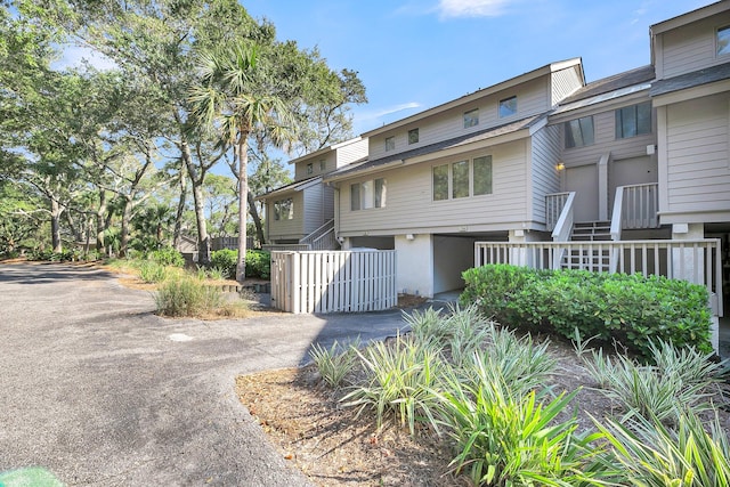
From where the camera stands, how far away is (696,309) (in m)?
3.98

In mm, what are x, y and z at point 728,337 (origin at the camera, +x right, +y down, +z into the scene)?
(6859, 1766, 6145)

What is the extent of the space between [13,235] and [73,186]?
8.83 m

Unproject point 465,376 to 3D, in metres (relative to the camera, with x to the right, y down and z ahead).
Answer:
(0.92, 1.22, 2.97)

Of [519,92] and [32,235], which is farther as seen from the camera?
[32,235]

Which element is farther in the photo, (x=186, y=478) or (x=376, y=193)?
(x=376, y=193)

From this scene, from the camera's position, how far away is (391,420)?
8.62 feet

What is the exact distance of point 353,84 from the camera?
21.8 m

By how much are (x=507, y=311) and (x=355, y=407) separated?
10.1 feet

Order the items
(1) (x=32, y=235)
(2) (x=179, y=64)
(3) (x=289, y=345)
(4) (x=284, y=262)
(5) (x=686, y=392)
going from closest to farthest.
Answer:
(5) (x=686, y=392)
(3) (x=289, y=345)
(4) (x=284, y=262)
(2) (x=179, y=64)
(1) (x=32, y=235)

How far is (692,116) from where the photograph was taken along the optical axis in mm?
7277

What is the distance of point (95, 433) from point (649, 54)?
17.5 metres

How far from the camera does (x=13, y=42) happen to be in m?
12.0

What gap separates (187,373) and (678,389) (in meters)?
5.00

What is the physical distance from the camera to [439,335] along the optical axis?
4363 millimetres

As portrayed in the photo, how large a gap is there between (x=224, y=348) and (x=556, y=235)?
8034 millimetres

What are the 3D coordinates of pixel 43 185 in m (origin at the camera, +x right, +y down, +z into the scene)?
(-23.77, -4.31, 24.09)

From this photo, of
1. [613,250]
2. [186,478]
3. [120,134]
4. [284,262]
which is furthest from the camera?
[120,134]

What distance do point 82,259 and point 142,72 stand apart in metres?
15.4

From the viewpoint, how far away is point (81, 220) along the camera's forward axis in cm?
3609

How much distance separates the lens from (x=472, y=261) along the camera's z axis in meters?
14.9

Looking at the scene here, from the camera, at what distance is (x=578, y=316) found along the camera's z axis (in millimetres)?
4270

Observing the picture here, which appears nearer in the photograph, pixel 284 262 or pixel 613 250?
pixel 613 250
